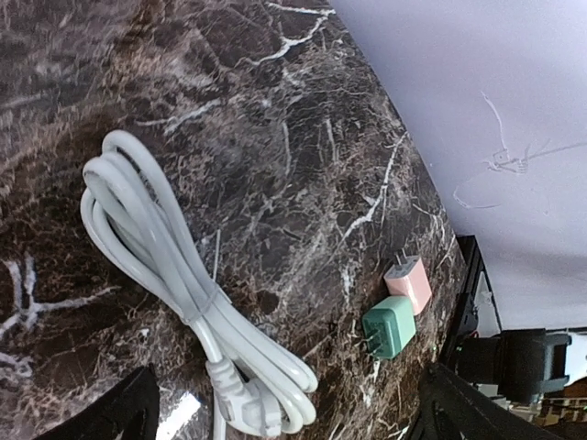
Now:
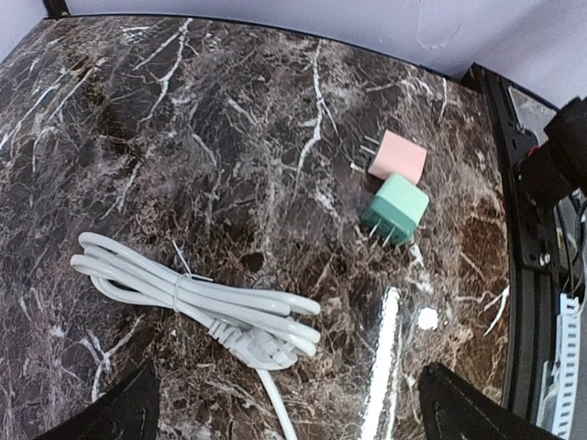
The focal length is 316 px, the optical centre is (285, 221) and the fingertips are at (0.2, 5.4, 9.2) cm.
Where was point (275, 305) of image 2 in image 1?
[299, 375]
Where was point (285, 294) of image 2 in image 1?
[304, 364]
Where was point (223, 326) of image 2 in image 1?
[231, 371]
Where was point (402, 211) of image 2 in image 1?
[399, 335]
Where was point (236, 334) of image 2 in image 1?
[238, 385]
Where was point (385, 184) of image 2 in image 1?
[398, 302]
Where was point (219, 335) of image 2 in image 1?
[223, 380]
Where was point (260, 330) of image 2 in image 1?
[272, 396]
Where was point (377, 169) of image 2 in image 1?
[398, 284]
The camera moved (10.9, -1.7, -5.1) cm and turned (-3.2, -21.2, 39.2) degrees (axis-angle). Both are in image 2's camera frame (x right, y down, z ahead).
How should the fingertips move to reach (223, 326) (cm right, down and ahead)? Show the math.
Match in image 1: (231, 371)
Lens distortion: significant, but it mostly cancels in the depth
With the camera's turn undone = (231, 371) rotated by (3.2, 21.2, -39.2) degrees = (447, 320)
Disparity in x = 447 - 223 = 224 px
Pixels from centre = 447 - 285 = 162 px
Depth = (focal length × move right - pixels from centre × move ahead) / disparity = (316 × 10.9 - 162 × (-5.1)) / 224 = (3444.4 - (-826.2)) / 224 = 4270.6 / 224 = 19.1 cm
Right of the camera ≈ -4.0 cm
Down from the camera ≈ 6.7 cm
Offset = (right, down, depth) - fingertips = (-4.0, 6.7, 19.1) - (0.2, 5.4, 9.2) = (-4.2, 1.3, 9.9) cm
If I closed now, would that point be between the fingertips? no
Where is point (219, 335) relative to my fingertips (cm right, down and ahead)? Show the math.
Match in image 1: (223, 380)
Lens distortion: significant, but it mostly cancels in the depth
With the camera's turn undone = (223, 380) rotated by (3.2, 21.2, -39.2) degrees = (445, 332)
Disparity in x = 445 - 219 = 226 px
Pixels from centre = 445 - 285 = 160 px
Depth = (focal length × move right - pixels from centre × move ahead) / disparity = (316 × 10.9 - 160 × (-5.1)) / 226 = (3444.4 - (-816)) / 226 = 4260.4 / 226 = 18.9 cm
Right of the camera ≈ -4.2 cm
Down from the camera ≈ 7.3 cm
Offset = (right, down, depth) - fingertips = (-4.2, 7.3, 18.9) - (0.2, 5.4, 9.2) = (-4.4, 1.9, 9.7) cm
If I closed now, would that point be between the fingertips? no
